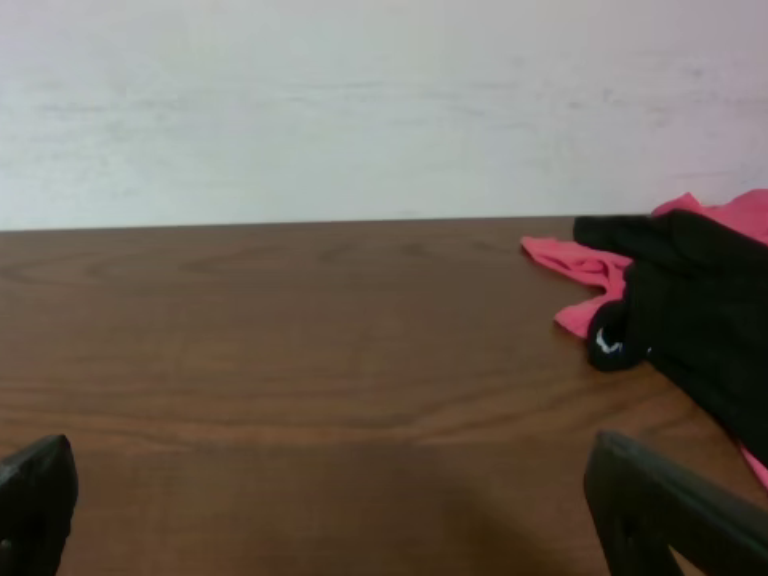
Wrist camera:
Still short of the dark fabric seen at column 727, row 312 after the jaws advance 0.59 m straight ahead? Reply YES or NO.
NO.
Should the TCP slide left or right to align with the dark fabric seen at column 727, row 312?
Going by the photo, right.
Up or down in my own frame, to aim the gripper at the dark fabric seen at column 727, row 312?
Go down.
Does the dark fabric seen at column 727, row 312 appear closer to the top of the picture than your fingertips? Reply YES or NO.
YES.
